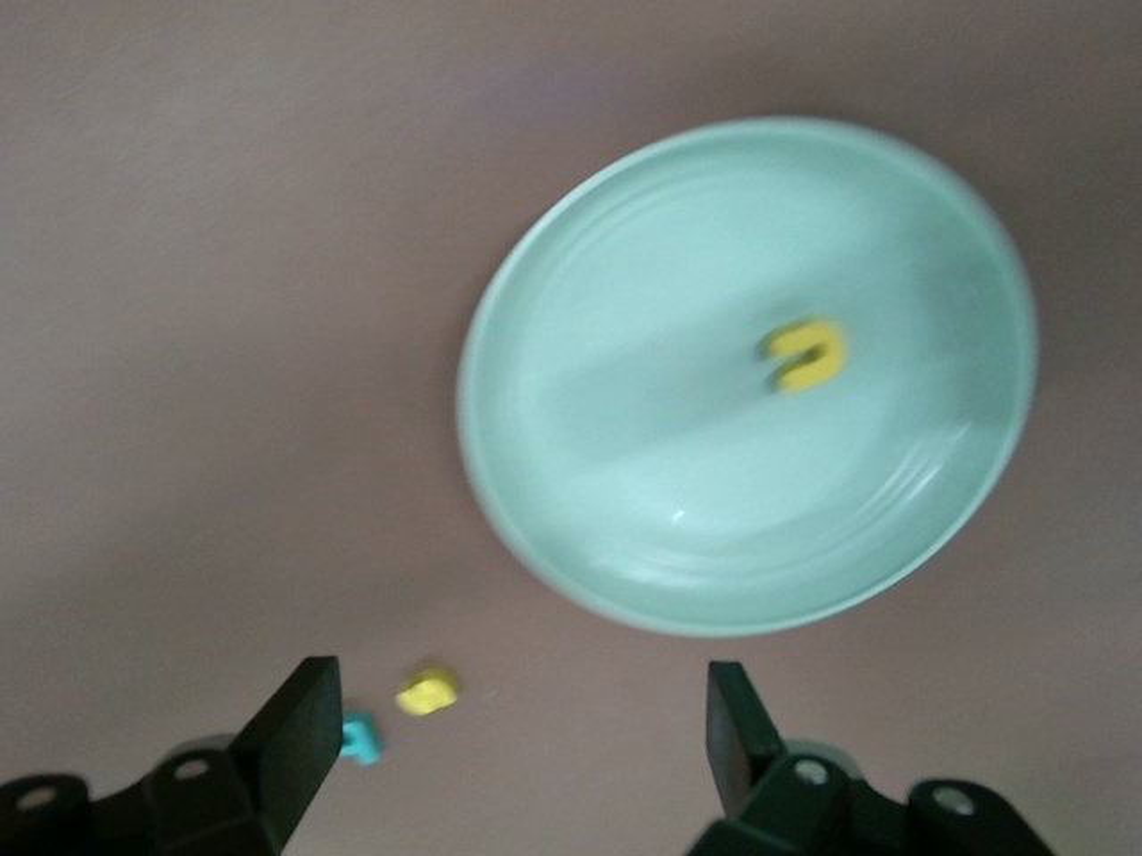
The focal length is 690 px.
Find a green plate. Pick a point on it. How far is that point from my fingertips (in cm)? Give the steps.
Where the fingertips would meet: at (529, 682), depth ~ 16.4 cm
Green plate: at (691, 498), depth ~ 28.4 cm
Forward = object depth - fingertip depth = 28.4 - 16.4 = 12.0 cm
Right of the fingertips ~ 5.8 cm
Down from the fingertips ~ -3.2 cm
Distance = sqrt(forward**2 + right**2 + down**2) = sqrt(12.0**2 + 5.8**2 + (-3.2)**2) = 13.7 cm
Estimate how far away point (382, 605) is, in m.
0.323
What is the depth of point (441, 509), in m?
0.297
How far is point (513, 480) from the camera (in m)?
0.268
